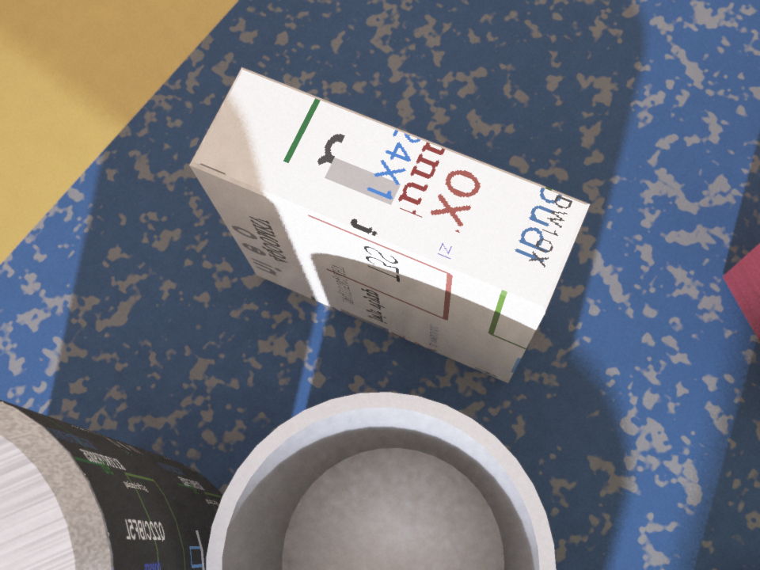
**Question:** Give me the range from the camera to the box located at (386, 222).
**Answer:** Looks like 0.188 m.

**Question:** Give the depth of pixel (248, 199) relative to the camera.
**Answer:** It's about 0.199 m away.

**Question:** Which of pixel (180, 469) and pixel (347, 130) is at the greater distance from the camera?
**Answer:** It's pixel (180, 469).

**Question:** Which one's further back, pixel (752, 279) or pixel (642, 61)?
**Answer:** Pixel (642, 61) sits farther back.

